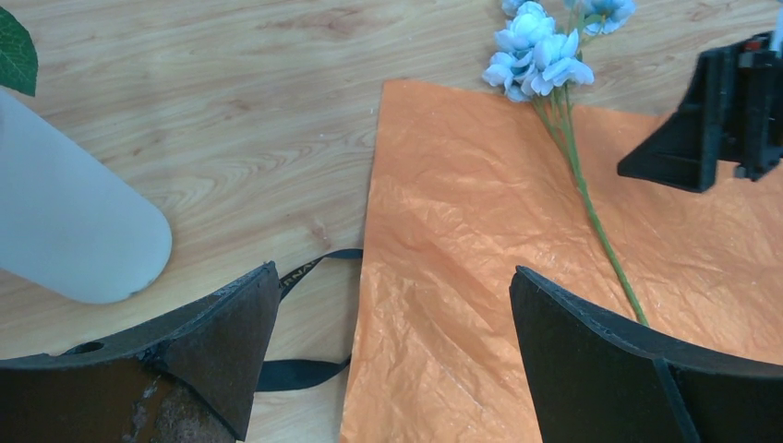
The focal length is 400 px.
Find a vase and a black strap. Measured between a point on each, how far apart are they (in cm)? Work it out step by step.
Vase: at (85, 233), depth ≈ 26.8 cm
Black strap: at (295, 374), depth ≈ 33.1 cm
Offset in the image plane ≈ 17.3 cm
Depth offset = 33.1 − 26.8 = 6.3 cm
Distance = √(offset in the image plane² + depth offset²) = √(17.3² + 6.3²) = 18.4 cm
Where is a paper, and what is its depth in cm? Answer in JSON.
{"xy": [476, 212], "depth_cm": 40.8}
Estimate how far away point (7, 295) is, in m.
0.340
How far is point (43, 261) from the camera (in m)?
0.259
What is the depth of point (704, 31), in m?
0.561
